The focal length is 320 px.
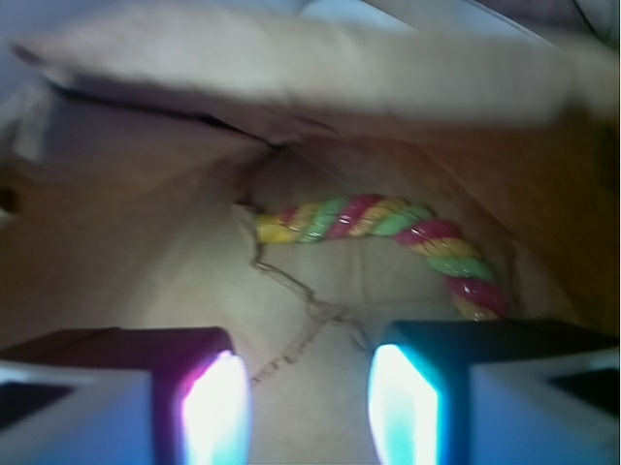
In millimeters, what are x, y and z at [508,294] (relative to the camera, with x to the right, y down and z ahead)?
(93, 25, 135)

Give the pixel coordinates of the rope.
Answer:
[378,228]

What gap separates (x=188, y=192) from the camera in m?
0.17

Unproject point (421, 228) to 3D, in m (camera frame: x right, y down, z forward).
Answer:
(0.055, -0.004, 0.139)

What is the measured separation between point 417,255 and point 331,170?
58mm

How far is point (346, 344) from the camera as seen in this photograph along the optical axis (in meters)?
0.15

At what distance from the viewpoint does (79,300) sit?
15.2cm

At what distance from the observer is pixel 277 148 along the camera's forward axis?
16.9cm

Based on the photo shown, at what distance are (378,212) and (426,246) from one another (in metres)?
0.03

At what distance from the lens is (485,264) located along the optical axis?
0.450ft

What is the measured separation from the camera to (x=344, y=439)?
0.14 meters

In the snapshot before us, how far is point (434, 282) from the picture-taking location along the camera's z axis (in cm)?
14.4

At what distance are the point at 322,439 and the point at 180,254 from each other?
0.372ft

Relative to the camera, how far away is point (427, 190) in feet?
0.48

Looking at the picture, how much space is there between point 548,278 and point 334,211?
99mm
